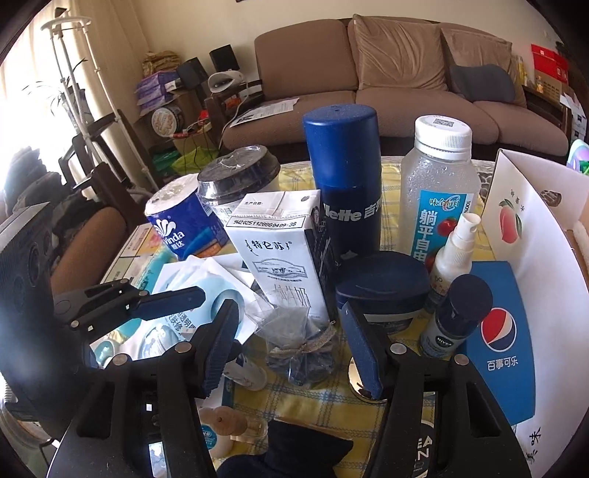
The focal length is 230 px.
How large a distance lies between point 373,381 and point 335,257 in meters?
0.118

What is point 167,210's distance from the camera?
249 mm

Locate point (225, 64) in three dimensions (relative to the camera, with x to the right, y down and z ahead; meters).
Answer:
(-0.440, -1.246, 1.150)

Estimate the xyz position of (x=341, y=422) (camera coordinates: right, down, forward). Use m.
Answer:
(0.042, 0.142, 0.136)

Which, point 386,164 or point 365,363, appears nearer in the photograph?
point 365,363

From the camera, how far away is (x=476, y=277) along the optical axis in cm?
10.7

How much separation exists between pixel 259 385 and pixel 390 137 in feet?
2.915

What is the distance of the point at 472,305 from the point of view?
98 mm

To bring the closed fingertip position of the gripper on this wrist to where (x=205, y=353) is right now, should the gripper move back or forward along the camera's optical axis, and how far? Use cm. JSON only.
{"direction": "back", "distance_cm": 5.5}

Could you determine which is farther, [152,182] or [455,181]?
[152,182]

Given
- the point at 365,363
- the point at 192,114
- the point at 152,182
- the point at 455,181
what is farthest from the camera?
the point at 192,114

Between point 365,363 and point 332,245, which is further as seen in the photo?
point 332,245

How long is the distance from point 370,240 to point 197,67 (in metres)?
1.766

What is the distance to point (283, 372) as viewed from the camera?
13.7 centimetres

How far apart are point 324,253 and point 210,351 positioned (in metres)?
0.095

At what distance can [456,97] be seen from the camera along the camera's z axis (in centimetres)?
69.7

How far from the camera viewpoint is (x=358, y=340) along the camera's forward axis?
3.45 inches

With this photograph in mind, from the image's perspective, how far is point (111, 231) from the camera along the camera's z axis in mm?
625

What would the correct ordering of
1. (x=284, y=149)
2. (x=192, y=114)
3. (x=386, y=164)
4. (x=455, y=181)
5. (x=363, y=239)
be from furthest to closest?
(x=192, y=114), (x=284, y=149), (x=386, y=164), (x=363, y=239), (x=455, y=181)

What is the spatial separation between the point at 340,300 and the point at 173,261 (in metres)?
0.276

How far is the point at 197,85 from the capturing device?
1.249 meters

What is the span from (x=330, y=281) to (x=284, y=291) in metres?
0.035

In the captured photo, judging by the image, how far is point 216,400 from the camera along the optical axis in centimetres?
15.2

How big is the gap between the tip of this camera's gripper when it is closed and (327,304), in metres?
0.047

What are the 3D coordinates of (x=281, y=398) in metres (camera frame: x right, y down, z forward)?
(-0.007, 0.132, 0.162)

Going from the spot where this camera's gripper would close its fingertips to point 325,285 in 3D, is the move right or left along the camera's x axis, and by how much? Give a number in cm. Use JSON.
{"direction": "right", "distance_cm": 2.4}

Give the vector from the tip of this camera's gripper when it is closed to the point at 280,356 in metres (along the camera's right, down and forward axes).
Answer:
(-0.007, 0.038, 0.009)
